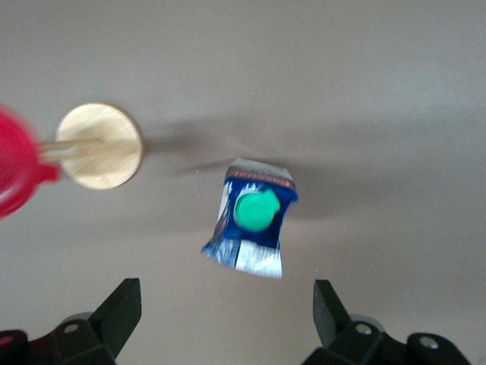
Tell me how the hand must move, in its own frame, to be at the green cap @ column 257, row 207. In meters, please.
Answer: 0.020 right, 0.039 up and 0.076 forward
